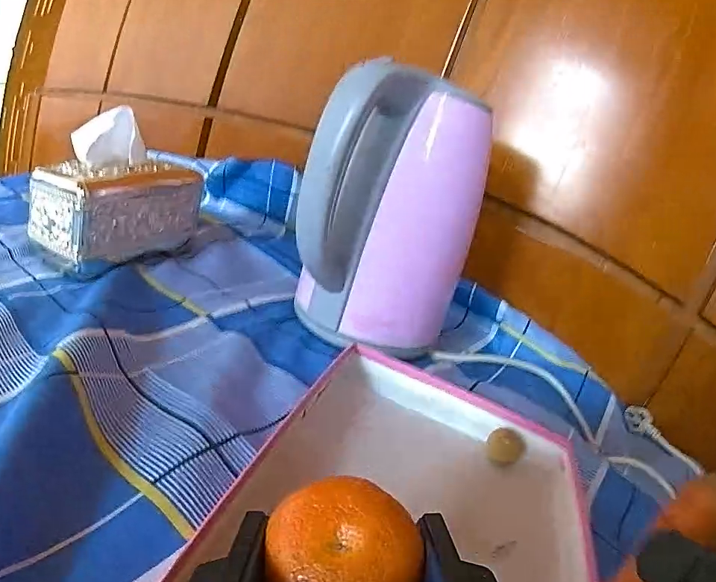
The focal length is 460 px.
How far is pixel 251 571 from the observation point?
0.083m

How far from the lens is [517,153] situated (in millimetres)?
525

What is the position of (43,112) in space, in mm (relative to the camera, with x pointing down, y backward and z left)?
(-573, -1014, 859)

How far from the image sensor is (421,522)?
107mm

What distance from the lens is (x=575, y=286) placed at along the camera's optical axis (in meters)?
0.515

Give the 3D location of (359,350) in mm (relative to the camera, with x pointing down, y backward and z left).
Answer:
(45, -346, -1)

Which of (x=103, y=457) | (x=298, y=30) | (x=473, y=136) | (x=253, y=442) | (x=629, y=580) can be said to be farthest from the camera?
(x=298, y=30)

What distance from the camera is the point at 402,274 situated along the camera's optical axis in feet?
1.242

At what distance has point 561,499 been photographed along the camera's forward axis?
0.889 ft

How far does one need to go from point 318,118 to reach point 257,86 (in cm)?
13.2

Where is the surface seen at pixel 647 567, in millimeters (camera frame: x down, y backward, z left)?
(77, -101, -91)

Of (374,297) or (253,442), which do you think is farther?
(374,297)

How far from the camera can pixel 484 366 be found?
45.1cm

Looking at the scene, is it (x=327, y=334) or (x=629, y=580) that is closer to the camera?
(x=629, y=580)

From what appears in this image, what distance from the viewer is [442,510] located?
0.245 m

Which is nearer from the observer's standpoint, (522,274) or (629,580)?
(629,580)

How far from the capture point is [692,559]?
9.0 centimetres

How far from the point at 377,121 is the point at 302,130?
0.352 meters

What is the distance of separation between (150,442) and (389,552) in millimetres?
180

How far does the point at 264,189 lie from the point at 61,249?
35.6cm

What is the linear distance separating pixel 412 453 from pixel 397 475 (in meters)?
0.029

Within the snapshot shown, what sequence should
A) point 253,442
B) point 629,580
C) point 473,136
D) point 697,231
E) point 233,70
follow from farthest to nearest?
point 233,70
point 697,231
point 473,136
point 253,442
point 629,580

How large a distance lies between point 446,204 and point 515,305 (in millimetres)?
239
